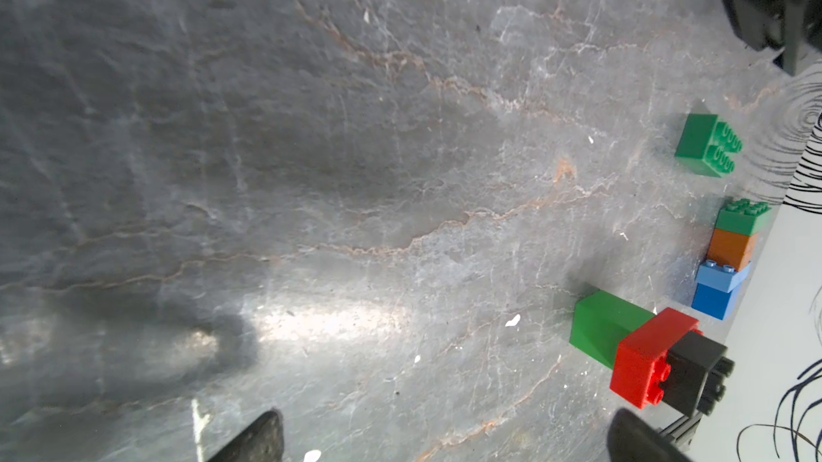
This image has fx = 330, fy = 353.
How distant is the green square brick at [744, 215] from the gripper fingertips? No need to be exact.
41 cm
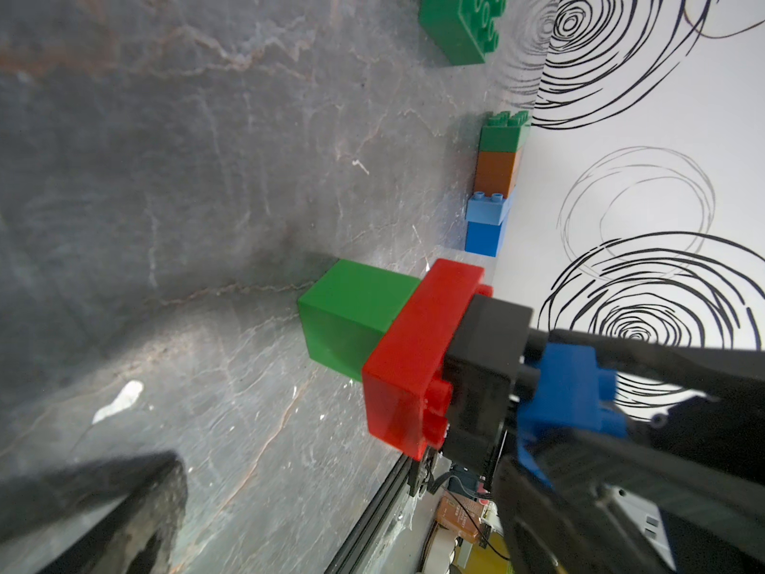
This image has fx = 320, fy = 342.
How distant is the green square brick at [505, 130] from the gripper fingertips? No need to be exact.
30 cm
